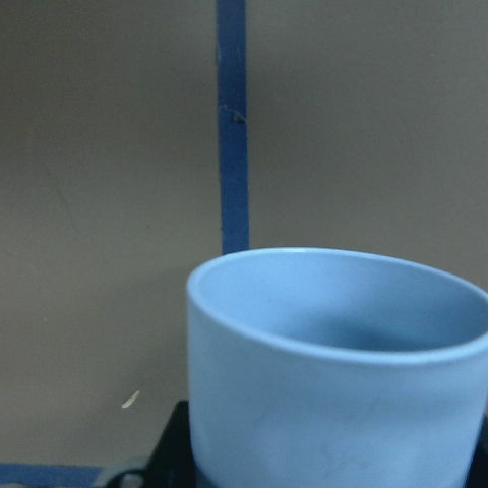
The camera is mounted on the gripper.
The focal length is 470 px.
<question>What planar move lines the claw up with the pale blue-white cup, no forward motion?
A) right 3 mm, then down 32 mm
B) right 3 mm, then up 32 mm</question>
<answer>B</answer>
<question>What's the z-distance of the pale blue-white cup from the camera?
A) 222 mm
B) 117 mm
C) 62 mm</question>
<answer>B</answer>
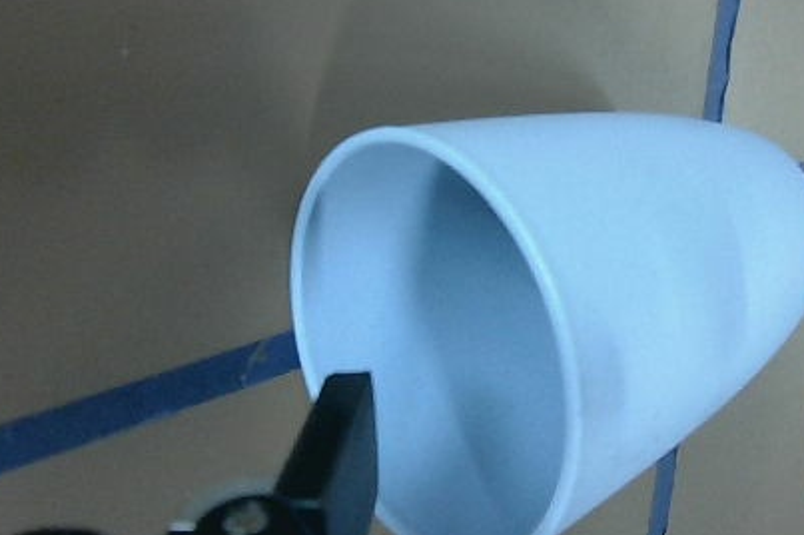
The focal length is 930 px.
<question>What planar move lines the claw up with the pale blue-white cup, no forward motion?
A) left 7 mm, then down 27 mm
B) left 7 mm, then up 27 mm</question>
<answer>B</answer>
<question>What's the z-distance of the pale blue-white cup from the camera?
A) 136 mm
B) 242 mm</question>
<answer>A</answer>
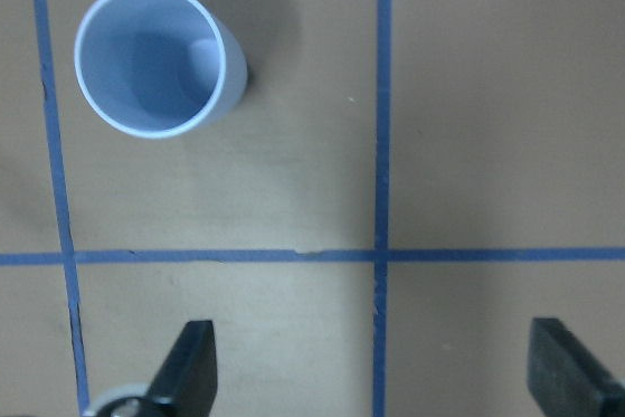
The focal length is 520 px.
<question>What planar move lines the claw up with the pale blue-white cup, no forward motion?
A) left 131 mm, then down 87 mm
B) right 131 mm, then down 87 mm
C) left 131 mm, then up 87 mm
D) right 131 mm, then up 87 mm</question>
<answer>C</answer>
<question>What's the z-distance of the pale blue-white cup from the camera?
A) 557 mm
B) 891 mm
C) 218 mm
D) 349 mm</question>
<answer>D</answer>
